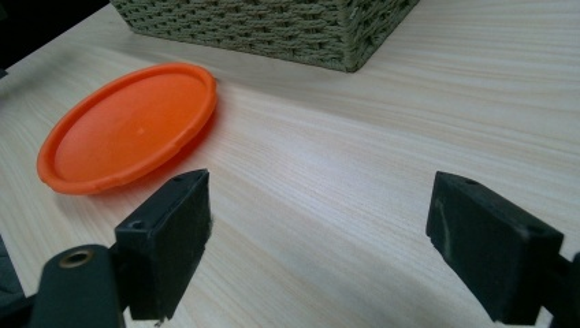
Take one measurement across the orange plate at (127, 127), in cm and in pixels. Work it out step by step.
Real size ≈ 14.9 cm
Opposite edges: (46, 182), (209, 74)
Size in the image = √((209 - 46)² + (182 - 74)²) = 196 px
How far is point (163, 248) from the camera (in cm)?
6.5
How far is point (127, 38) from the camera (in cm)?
43.2
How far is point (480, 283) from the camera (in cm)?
7.4
